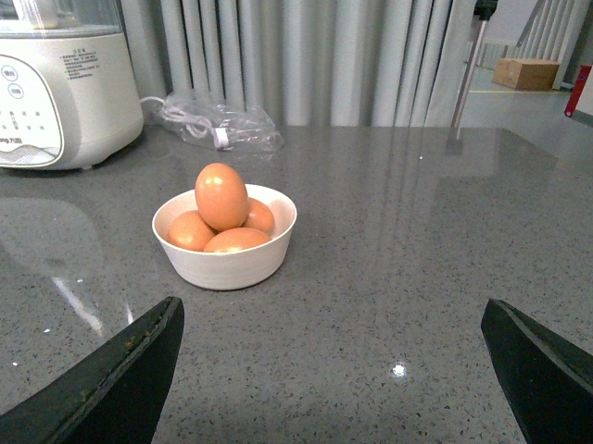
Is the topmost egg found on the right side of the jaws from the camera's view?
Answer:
no
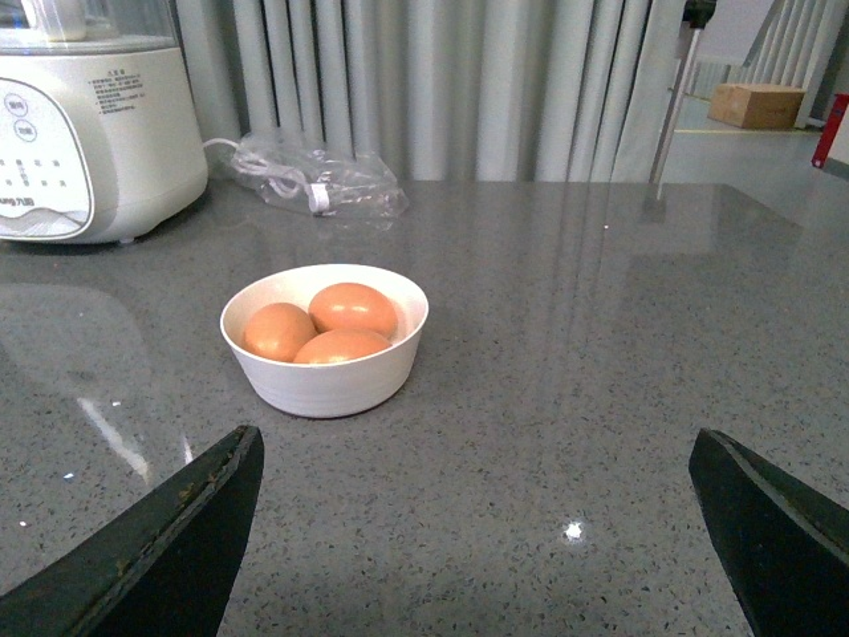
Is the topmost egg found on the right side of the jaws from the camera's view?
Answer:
no
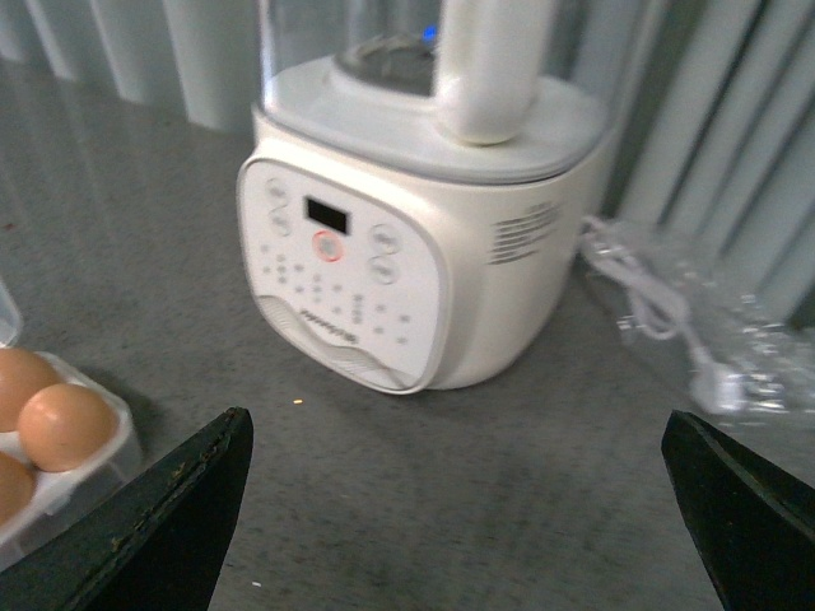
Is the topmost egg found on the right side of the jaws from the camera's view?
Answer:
no
